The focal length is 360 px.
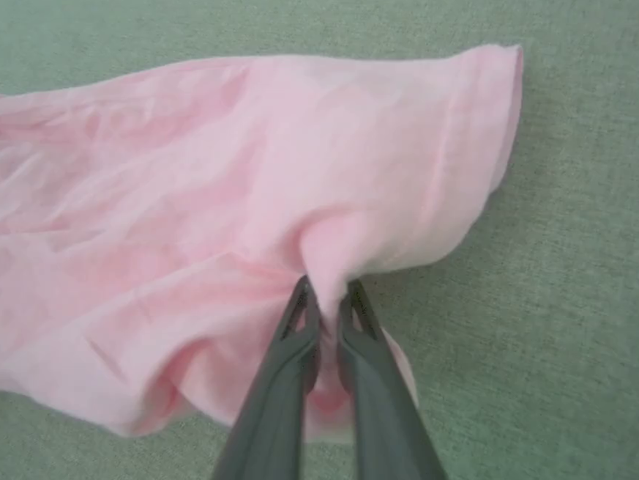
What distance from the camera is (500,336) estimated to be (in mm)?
121

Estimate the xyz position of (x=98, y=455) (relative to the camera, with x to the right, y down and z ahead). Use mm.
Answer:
(-91, 89, 148)

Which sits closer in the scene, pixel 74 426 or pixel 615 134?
pixel 615 134

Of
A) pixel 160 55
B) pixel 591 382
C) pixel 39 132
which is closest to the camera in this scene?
pixel 591 382

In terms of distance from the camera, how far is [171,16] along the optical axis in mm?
248

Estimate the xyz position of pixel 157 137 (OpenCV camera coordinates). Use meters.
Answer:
(-0.076, -0.048, 0.169)

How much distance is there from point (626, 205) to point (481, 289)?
0.061m

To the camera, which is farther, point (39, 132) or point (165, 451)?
point (39, 132)

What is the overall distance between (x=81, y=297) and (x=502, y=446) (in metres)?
0.158

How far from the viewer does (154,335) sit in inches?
4.73

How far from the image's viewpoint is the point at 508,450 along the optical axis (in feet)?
0.360

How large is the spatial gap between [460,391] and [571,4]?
0.187 meters

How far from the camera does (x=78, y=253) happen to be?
5.72 inches

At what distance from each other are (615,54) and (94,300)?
9.41 inches

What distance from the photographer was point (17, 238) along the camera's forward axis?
0.154m

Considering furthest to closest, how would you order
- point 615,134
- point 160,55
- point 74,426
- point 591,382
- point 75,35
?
point 75,35
point 160,55
point 74,426
point 615,134
point 591,382

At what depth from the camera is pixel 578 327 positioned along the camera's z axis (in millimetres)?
115

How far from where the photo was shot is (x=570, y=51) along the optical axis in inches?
6.06

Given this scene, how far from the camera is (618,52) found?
0.487 feet

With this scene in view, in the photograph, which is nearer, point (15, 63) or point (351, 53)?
point (351, 53)

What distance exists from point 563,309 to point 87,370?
0.528ft

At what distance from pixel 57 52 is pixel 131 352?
0.885 feet

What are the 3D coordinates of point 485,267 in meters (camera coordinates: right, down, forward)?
(0.060, 0.010, 0.129)
